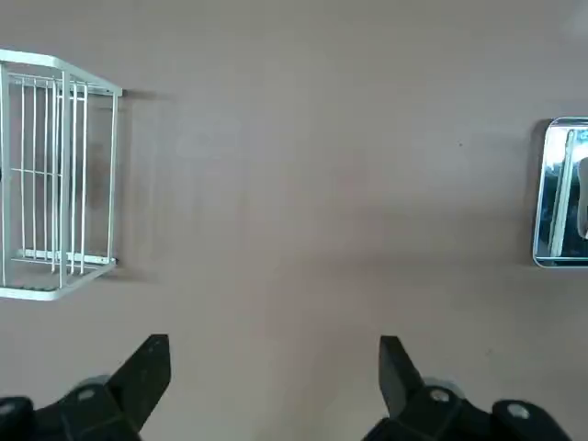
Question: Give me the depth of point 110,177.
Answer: 62.7 cm

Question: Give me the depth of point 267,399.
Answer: 69.1 cm

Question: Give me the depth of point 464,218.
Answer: 64.4 cm

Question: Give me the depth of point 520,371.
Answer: 68.6 cm

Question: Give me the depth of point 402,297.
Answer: 66.4 cm

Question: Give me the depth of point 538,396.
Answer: 69.3 cm

